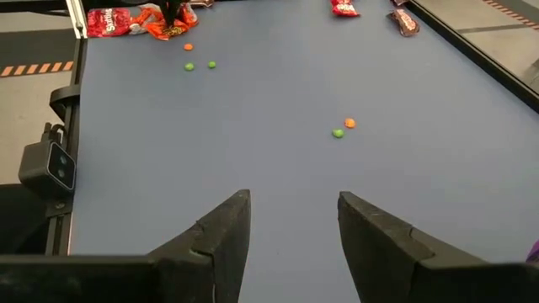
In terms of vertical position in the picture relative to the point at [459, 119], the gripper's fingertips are further down.
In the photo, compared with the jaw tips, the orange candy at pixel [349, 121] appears higher.
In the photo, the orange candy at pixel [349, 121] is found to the right of the gripper.
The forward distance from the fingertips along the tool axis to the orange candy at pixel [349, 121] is 0.306 meters.
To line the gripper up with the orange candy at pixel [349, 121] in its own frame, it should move 0.106 meters to the right and 0.044 meters down.
